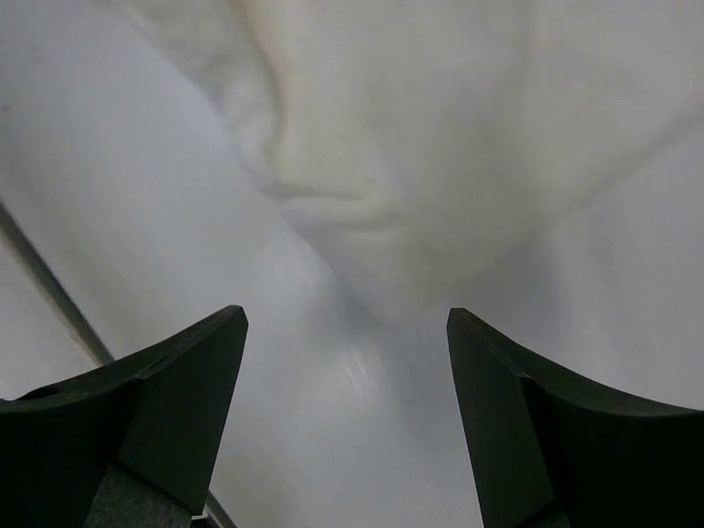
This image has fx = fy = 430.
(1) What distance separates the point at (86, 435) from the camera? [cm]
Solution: About 7 cm.
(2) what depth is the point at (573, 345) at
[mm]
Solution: About 262 mm.
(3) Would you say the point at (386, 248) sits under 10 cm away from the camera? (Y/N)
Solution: N.
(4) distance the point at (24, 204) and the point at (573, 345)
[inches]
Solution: About 14 in.
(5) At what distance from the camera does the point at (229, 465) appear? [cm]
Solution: About 35 cm.
